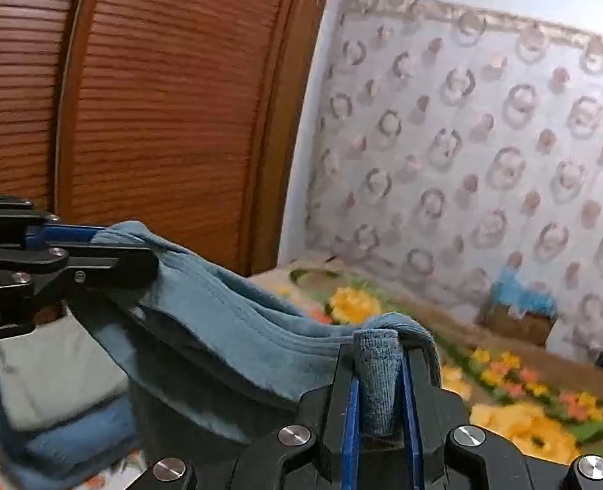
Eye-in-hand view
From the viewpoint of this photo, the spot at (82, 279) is 0.16 meters away.
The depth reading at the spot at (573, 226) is 1.61 meters.
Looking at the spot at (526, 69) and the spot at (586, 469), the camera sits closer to the spot at (586, 469).
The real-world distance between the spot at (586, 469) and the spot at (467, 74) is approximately 2.08 meters.
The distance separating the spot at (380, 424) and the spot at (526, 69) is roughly 2.03 meters.
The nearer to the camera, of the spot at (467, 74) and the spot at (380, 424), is the spot at (380, 424).
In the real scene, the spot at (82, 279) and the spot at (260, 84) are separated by 1.22 meters, point to point.
